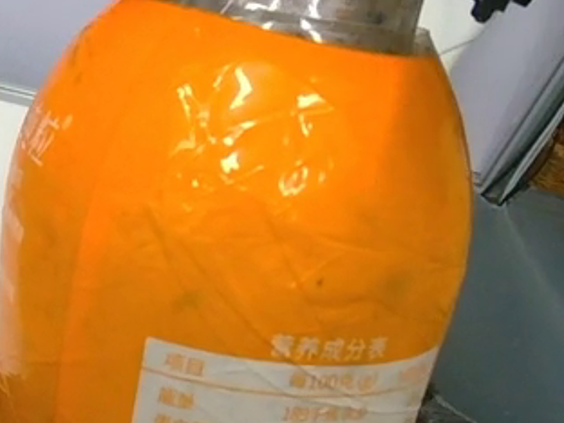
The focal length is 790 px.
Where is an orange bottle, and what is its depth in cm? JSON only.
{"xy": [223, 264], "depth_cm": 8.1}
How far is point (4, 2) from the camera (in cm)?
83.7
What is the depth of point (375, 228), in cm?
8.3
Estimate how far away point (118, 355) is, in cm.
8.7
